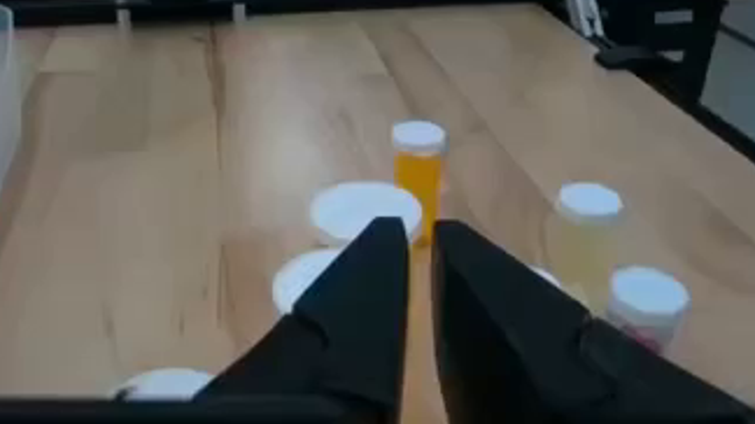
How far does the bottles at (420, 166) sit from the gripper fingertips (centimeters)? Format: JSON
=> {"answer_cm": 25.6}
